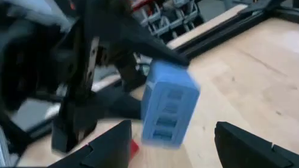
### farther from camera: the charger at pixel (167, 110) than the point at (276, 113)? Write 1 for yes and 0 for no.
0

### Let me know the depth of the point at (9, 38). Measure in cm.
around 11.5cm

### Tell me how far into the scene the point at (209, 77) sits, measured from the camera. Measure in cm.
around 38.6cm

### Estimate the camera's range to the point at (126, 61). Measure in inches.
around 18.8in

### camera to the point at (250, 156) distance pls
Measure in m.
around 0.071m

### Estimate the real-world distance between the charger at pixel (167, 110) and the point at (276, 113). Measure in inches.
around 8.1in

